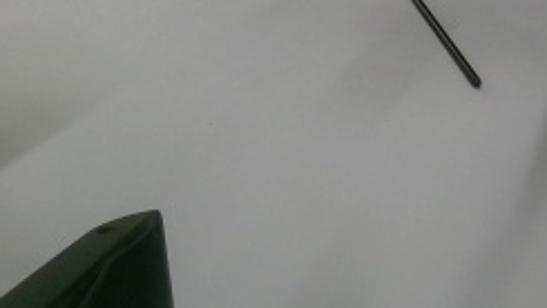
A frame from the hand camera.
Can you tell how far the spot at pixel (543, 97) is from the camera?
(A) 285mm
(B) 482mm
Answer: A
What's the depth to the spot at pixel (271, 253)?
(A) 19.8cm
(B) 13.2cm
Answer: A
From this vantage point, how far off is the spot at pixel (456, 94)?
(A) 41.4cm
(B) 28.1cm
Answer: B
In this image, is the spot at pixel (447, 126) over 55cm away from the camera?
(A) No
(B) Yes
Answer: A
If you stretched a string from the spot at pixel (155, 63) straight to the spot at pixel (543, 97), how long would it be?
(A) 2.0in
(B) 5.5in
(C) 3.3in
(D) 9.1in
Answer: D
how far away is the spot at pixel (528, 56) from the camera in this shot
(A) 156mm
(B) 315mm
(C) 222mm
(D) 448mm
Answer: B
